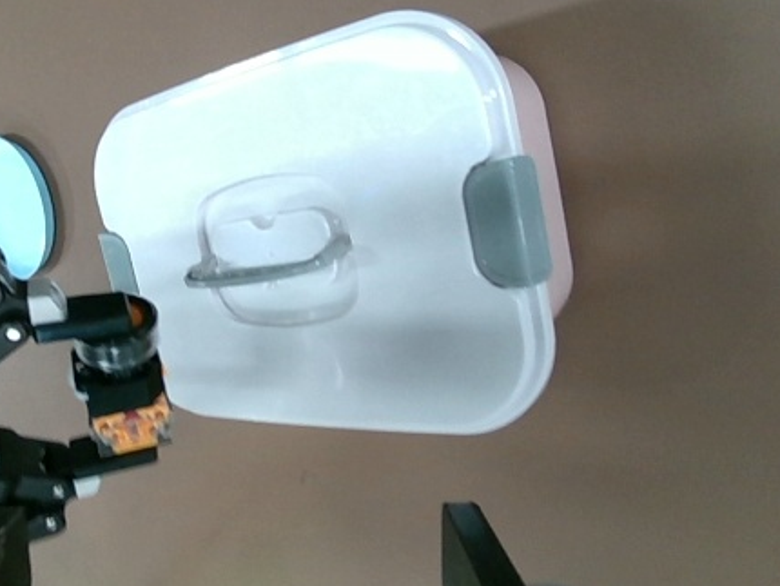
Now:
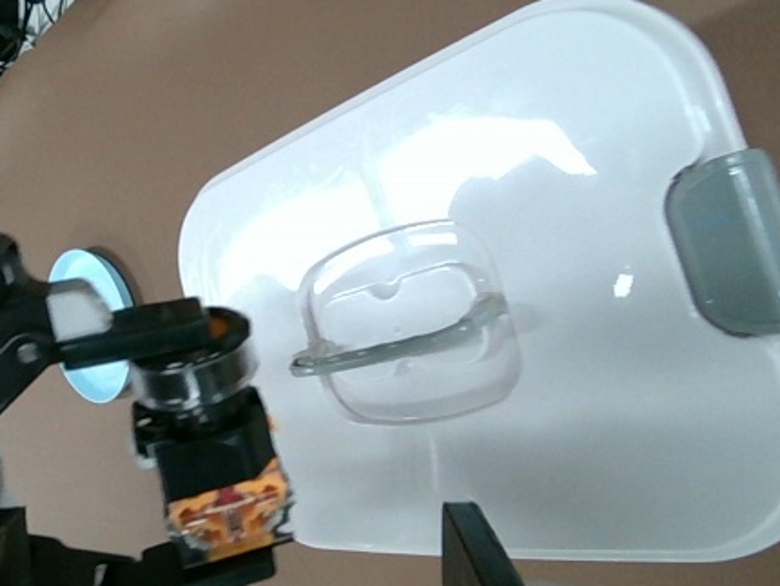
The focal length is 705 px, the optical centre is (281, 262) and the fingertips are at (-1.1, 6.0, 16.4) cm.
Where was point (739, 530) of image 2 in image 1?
[486, 412]
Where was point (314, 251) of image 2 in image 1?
[209, 180]
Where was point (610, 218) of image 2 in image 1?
[426, 193]
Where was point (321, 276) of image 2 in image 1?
[215, 204]
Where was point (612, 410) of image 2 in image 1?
[416, 328]
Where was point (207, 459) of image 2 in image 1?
[120, 395]
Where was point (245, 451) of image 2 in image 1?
[146, 389]
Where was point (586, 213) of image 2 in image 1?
[410, 186]
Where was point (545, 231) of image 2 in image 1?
[381, 194]
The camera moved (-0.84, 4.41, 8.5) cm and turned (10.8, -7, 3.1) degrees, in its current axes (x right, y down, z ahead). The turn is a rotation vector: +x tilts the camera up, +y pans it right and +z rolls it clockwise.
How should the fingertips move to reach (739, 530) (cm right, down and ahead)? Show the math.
Same point in image 1: (486, 412)
Lens distortion: small
With the camera's turn undone = (486, 412) rotated by (-10.8, 7, -3.1) degrees = (612, 554)
Shift in x = 612 − 739 = -127 px
Pixels from centre = 612 − 281 = 331 px
Depth = (focal length × move right − pixels from centre × move ahead) ÷ shift = (705 × (-0.84) − 331 × 8.5) ÷ (-127) = (-592.2 − 2813.5) ÷ (-127) = -3405.7 ÷ (-127) = 26.8 cm
Right of the camera ≈ 17.6 cm
Down from the camera ≈ 10.3 cm
Offset = (right, down, depth) − fingertips = (17.6, 10.3, 26.8) − (-1.1, 6.0, 16.4) = (18.7, 4.3, 10.4) cm
Between the fingers? no
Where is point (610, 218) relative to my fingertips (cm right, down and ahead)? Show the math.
Same point in image 1: (426, 193)
Lens distortion: small
With the camera's turn undone = (426, 193) rotated by (-10.8, 7, -3.1) degrees = (518, 316)
Shift in y = 316 − 218 = 98 px
Pixels from centre = 316 − 262 = 54 px
Depth = (focal length × move down − pixels from centre × move ahead) ÷ shift = (705 × 4.41 − 54 × 8.5) ÷ 98 = (3109.05 − 459) ÷ 98 = 2650.05 ÷ 98 = 27.0 cm
Right of the camera = (x − centre x) × depth ÷ focal length = (610 − 281) × 27.0 ÷ 705 = 12.6 cm
Down from the camera = (y − centre y) × depth ÷ focal length = (218 − 262) × 27.0 ÷ 705 = -1.7 cm
Offset = (right, down, depth) − fingertips = (12.6, -1.7, 27.0) − (-1.1, 6.0, 16.4) = (13.7, -7.7, 10.6) cm
Between the fingers? no
